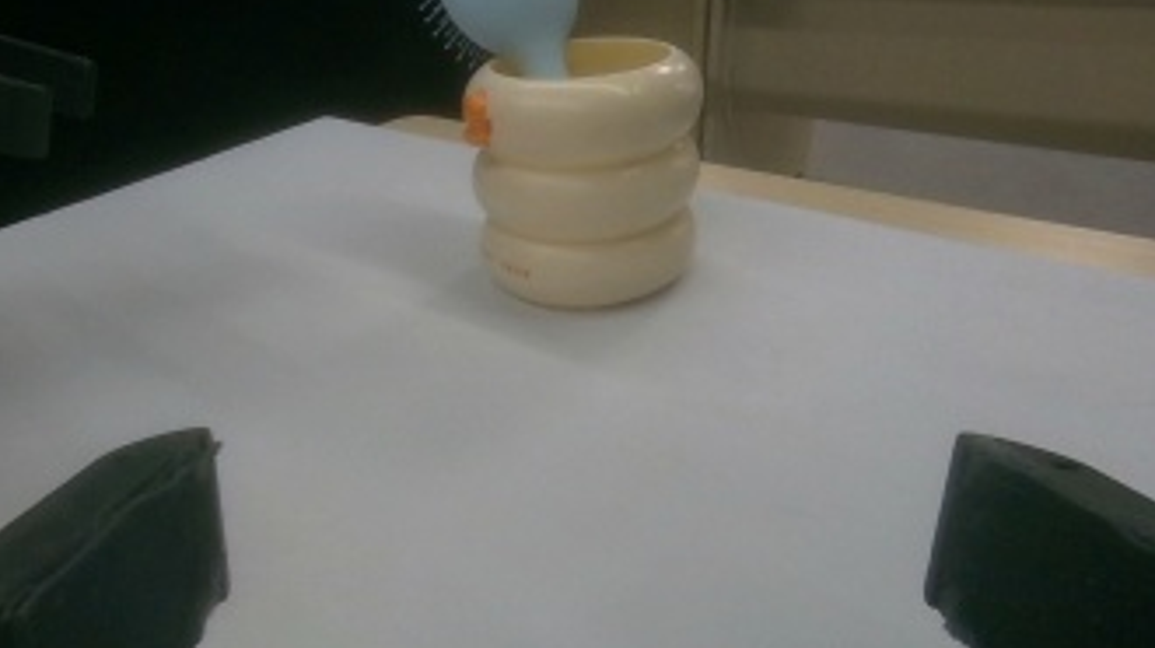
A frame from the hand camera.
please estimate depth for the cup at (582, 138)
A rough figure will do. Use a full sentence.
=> From the viewpoint of this photo, the cup at (582, 138) is 30cm away.
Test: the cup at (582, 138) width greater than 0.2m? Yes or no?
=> no
